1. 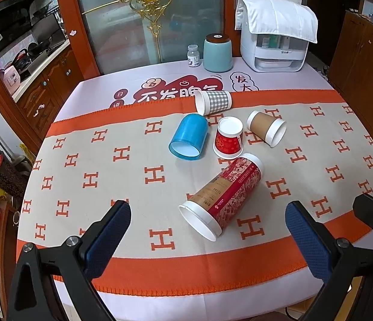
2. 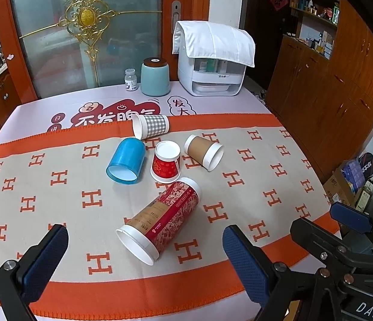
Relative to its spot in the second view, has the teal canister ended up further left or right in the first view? right
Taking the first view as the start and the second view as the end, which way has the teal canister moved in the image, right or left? left
